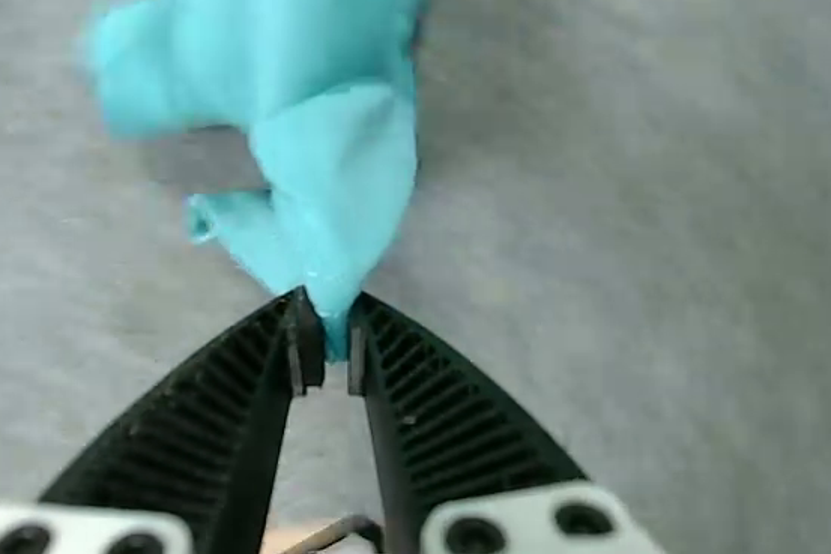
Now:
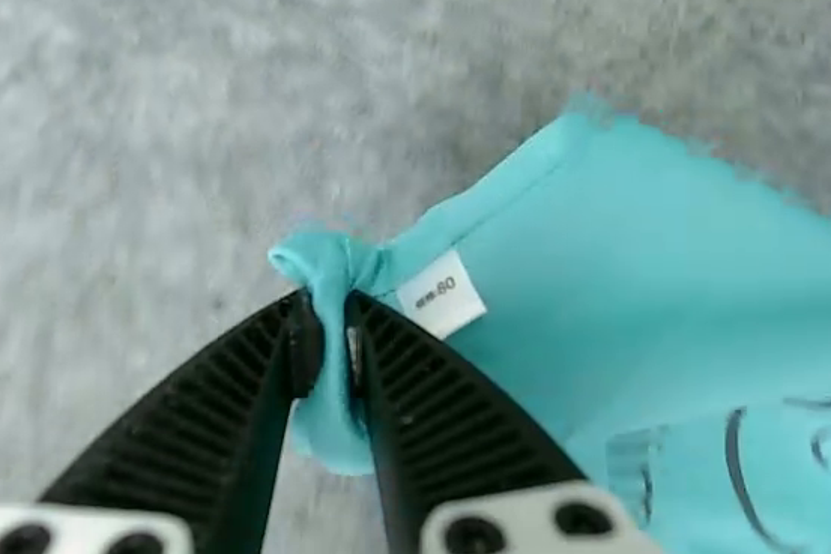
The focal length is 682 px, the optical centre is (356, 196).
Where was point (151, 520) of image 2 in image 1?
on the gripper
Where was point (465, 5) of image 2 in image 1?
out of view
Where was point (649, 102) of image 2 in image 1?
out of view
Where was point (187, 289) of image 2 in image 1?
out of view
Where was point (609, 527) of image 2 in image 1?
on the gripper
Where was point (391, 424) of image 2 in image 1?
on the gripper
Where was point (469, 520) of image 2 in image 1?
on the gripper
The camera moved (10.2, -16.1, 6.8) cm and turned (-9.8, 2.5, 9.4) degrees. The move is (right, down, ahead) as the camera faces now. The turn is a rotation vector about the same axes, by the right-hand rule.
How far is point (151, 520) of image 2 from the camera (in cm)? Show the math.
In image 1: it moves with the camera, so can't triangulate
Depth by eye ≈ 7.3 cm
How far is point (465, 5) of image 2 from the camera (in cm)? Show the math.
In image 1: out of view, so can't triangulate
Depth by eye ≈ 14.9 cm
